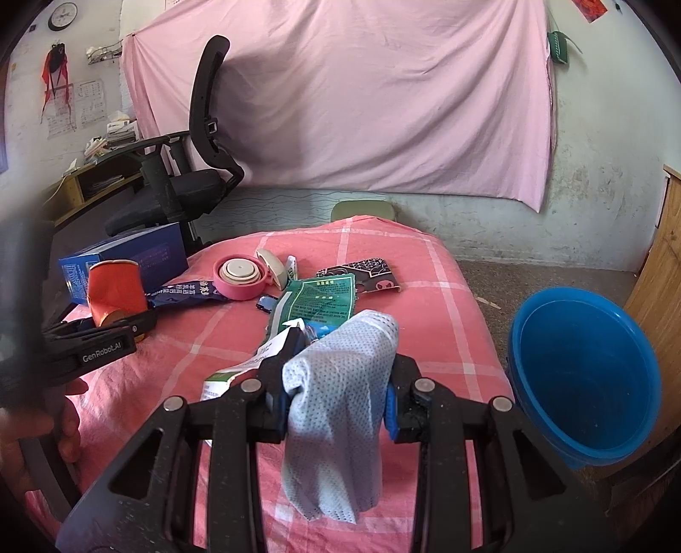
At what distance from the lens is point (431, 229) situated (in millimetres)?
1087

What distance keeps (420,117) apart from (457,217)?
1.498 feet

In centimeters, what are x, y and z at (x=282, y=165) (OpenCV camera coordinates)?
(-21.8, -43.4, 99.1)

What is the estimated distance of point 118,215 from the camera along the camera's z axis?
0.605 metres

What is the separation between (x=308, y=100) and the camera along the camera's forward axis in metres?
0.827

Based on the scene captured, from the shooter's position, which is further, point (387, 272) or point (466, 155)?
point (466, 155)

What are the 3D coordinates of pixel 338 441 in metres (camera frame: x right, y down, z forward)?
(0.001, 0.054, 0.071)

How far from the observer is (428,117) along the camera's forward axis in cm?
77.4

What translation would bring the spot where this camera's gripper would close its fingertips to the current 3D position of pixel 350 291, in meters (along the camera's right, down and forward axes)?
(0.010, -0.021, 0.072)

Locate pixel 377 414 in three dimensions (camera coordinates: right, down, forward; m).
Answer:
(0.014, 0.050, 0.081)

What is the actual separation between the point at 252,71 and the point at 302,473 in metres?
1.157

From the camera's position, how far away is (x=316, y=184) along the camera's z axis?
1022 millimetres

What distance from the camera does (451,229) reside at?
106.5cm

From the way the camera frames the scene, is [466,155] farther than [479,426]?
Yes

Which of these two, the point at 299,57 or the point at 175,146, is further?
the point at 175,146

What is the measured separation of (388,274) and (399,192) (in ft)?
2.802

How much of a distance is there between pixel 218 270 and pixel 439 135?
35.47 inches

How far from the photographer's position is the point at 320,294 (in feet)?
0.684

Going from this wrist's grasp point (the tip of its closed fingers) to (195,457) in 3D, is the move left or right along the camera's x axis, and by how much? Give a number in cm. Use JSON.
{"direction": "left", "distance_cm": 4.3}

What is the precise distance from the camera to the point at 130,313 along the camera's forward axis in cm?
18.4

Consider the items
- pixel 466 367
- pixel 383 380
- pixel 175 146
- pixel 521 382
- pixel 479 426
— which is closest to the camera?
pixel 479 426

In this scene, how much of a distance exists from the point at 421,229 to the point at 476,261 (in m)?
0.335

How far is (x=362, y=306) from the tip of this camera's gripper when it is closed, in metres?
0.094

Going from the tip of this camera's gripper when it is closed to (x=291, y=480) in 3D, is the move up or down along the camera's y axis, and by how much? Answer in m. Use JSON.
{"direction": "down", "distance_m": 0.035}

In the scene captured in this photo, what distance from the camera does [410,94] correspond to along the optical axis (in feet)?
2.457

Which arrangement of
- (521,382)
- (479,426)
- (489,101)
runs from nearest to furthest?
(479,426) → (521,382) → (489,101)

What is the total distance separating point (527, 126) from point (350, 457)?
45.20 inches
